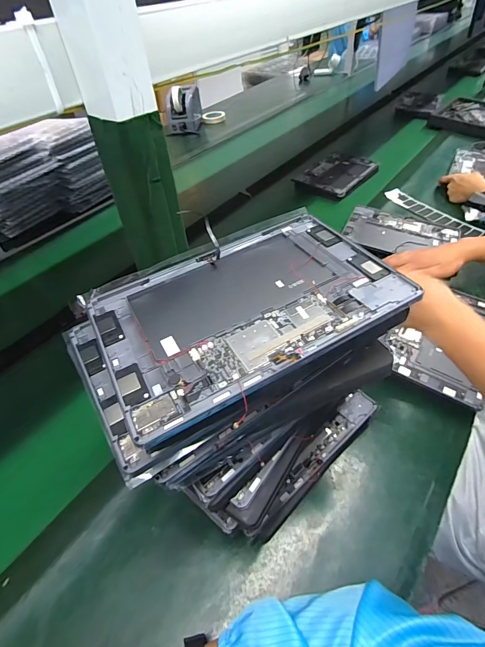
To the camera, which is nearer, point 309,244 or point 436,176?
point 309,244

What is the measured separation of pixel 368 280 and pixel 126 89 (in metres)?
0.245

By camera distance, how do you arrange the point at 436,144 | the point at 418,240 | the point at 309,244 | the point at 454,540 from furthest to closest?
the point at 436,144 → the point at 418,240 → the point at 454,540 → the point at 309,244

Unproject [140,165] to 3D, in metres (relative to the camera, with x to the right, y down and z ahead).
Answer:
(-0.084, -0.131, 0.288)

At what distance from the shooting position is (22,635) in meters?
0.373

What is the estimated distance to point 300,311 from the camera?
294 millimetres

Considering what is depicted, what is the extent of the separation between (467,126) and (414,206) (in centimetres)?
58.6

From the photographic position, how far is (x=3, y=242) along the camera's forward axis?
868 millimetres

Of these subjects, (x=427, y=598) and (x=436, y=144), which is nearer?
(x=427, y=598)

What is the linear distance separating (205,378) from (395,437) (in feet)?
1.265

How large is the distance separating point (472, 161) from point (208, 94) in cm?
185.0

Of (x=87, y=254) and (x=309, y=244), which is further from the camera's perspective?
(x=87, y=254)

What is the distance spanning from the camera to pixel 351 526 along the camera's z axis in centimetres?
43.1

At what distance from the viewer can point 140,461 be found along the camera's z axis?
25.0 centimetres

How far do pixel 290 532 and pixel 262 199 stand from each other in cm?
88.2

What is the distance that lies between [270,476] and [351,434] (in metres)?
0.188

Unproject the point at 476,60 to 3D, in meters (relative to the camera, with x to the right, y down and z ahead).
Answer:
(1.238, -1.391, 1.850)

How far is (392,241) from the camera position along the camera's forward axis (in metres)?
0.805

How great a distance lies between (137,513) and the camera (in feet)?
1.481

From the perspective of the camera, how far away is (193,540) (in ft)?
1.417

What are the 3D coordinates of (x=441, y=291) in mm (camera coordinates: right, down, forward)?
(260, -42, 455)

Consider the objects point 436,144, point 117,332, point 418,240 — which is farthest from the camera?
point 436,144

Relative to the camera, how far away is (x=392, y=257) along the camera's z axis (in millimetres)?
718
